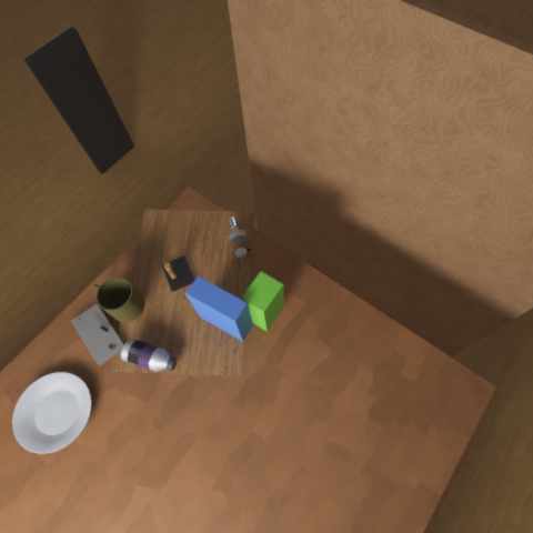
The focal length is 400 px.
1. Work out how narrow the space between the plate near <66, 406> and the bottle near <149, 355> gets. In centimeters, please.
9.7 centimetres.
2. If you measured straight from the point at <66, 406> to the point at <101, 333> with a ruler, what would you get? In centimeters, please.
18.0 centimetres.
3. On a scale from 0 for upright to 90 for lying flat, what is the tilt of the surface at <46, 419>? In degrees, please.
90°.
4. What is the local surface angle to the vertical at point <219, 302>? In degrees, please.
90°.
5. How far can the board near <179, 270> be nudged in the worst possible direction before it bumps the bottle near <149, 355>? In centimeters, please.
14.9 centimetres.
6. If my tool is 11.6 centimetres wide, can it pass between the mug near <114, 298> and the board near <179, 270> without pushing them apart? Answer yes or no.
No.
